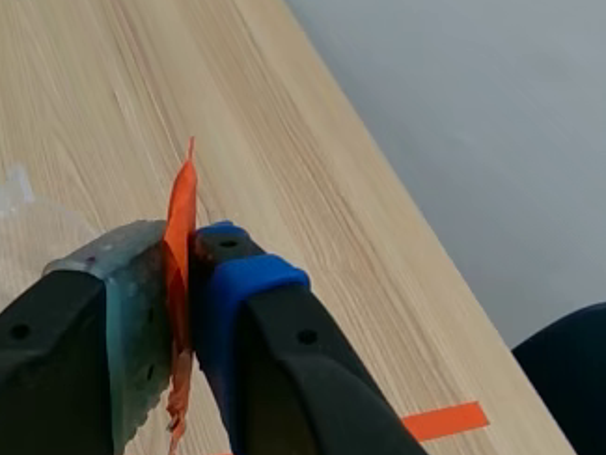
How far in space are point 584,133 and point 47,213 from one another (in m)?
0.79

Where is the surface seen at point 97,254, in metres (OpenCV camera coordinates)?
(-0.031, 0.004, 0.107)

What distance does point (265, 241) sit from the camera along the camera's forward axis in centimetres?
58.1

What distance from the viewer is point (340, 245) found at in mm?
614

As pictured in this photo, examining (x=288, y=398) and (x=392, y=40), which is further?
(x=392, y=40)

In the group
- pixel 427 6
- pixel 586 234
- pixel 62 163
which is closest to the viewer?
pixel 62 163

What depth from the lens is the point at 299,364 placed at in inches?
3.30

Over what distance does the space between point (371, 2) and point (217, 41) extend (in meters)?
0.27

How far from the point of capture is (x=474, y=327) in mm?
611

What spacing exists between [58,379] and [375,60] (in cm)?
94.2

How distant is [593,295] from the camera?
46.28 inches

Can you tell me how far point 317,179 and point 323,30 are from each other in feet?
1.25

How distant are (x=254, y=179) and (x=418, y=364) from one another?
0.673 feet

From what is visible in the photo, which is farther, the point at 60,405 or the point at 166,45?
the point at 166,45

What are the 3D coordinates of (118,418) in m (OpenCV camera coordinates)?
(-0.028, 0.028, 0.107)

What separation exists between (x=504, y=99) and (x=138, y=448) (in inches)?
29.08

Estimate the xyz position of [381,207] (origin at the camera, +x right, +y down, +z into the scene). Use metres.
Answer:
(0.070, -0.017, 0.668)

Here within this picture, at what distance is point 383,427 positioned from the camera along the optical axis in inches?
2.89

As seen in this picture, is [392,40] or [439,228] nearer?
[392,40]

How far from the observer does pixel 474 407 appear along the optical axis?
55.2cm

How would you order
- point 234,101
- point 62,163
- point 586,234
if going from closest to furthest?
point 62,163, point 234,101, point 586,234

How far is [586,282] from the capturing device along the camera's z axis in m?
1.16

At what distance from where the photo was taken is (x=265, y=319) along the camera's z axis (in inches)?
3.74
